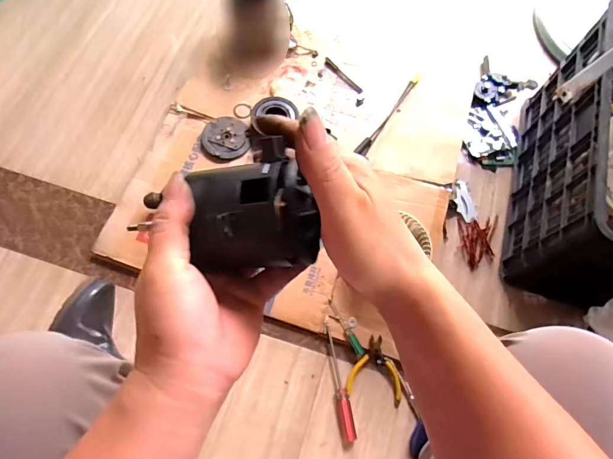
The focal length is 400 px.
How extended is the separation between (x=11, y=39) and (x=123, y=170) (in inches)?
19.59

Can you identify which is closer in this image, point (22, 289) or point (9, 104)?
point (22, 289)

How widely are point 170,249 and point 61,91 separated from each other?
0.94 m

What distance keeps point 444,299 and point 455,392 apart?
5.4 cm

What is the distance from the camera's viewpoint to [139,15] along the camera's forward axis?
42.02 inches

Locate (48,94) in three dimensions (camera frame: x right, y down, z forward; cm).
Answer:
(-60.6, -31.6, 95.0)

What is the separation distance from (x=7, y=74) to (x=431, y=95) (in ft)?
3.30

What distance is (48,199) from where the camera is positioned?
841mm

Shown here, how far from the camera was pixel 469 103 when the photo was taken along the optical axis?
0.92 metres

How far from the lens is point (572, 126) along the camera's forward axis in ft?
2.41

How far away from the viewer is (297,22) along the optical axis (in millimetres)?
1045

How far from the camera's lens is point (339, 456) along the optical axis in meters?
0.69

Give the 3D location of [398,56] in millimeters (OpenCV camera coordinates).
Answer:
(227, -427, 999)

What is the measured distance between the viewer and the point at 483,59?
39.58 inches

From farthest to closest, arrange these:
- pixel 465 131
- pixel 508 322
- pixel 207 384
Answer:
pixel 465 131
pixel 508 322
pixel 207 384

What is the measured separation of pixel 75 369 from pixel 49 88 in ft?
2.98

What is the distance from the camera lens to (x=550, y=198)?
724mm

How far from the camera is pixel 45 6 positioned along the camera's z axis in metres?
1.06

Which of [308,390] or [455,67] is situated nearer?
[308,390]

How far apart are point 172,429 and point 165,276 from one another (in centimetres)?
8.5

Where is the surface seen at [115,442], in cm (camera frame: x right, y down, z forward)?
(-10.0, 11.2, 21.3)

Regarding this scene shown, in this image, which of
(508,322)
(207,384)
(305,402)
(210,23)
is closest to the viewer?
(207,384)

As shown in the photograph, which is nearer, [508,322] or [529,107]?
[508,322]
